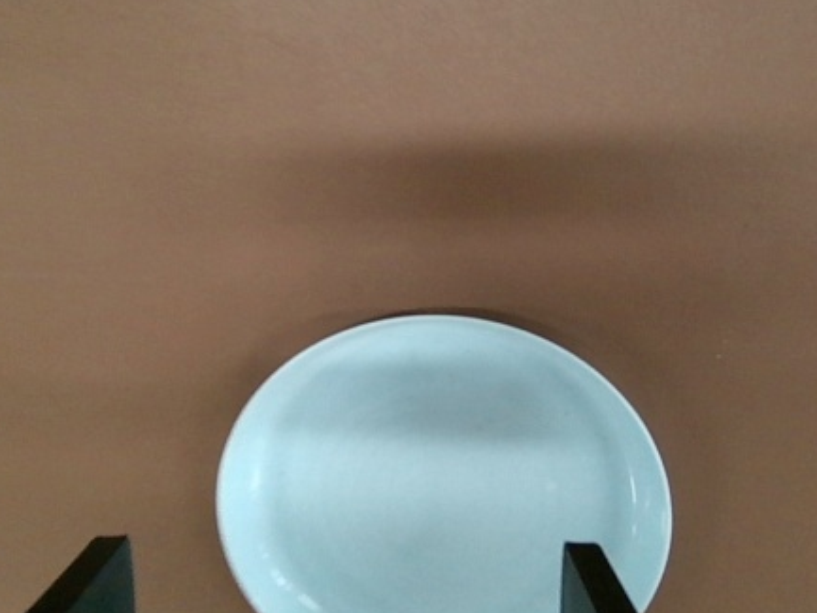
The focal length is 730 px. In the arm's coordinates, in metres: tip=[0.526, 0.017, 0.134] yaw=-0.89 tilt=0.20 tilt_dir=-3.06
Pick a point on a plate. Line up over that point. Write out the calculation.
Plate: at (408, 476)
Where the gripper would land: (410, 352)
Gap right in the image ~ -0.001 m
Gap up in the image ~ -0.057 m
Image right, in the arm's axes = (cos(yaw), sin(yaw)) = (cos(-0.89), sin(-0.89)) = (0.629, -0.777)
Image up, in the arm's axes = (-sin(yaw), cos(yaw)) = (0.777, 0.629)
Move = gap right * image right + gap up * image up = -0.001 * (0.629, -0.777) + (-0.057) * (0.777, 0.629) = (-0.045, -0.035) m
Goal = tip + move = (0.526, 0.017) + (-0.045, -0.035) = (0.481, -0.018) m
Length of the move = sqrt((-0.045)**2 + (-0.035)**2) = 0.057 m
Already lined up (within 0.02 m)? 0.057 >= 0.02, so no
